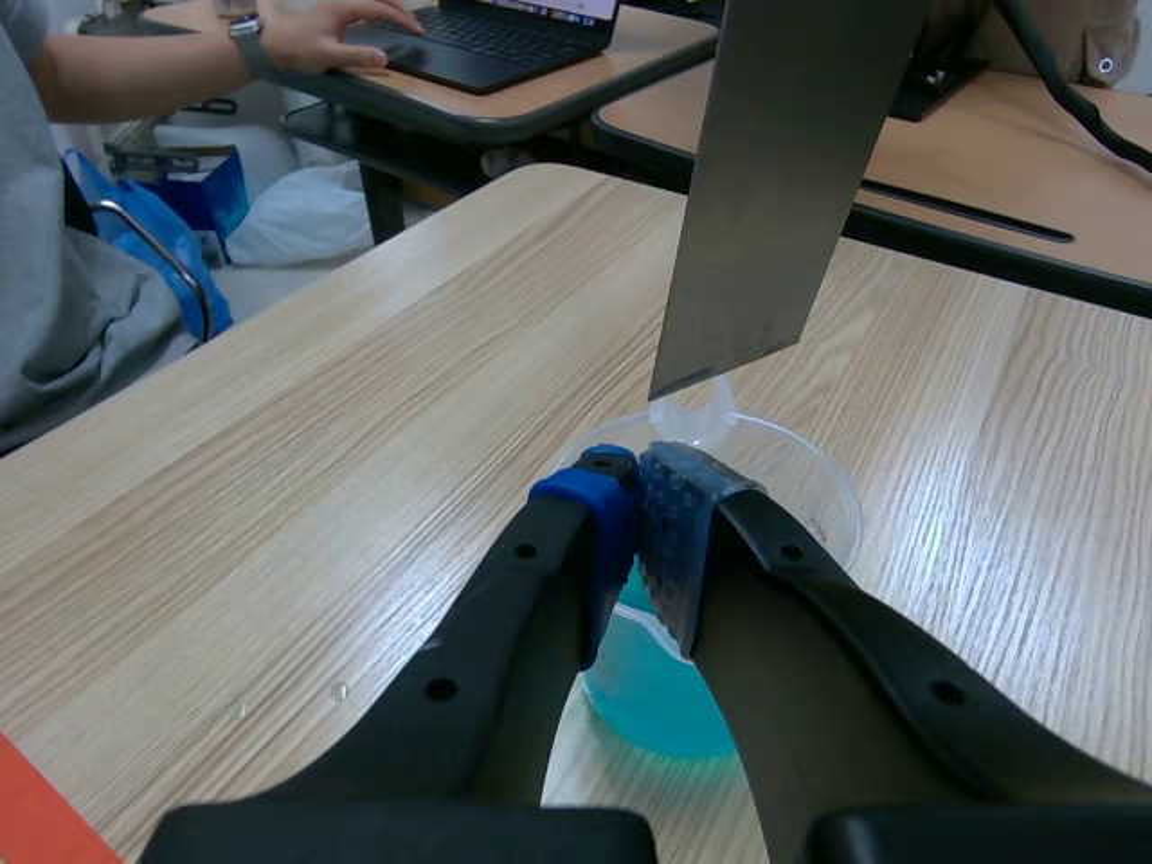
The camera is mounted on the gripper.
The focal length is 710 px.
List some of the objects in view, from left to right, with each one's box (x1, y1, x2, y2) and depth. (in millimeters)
blue bag: [65, 149, 232, 338], 1596 mm
white plastic bag: [227, 162, 373, 266], 1880 mm
wristwatch: [229, 13, 274, 79], 774 mm
black laptop: [346, 0, 619, 94], 843 mm
clear plastic cup: [558, 378, 862, 758], 206 mm
metal blade: [650, 0, 927, 398], 112 mm

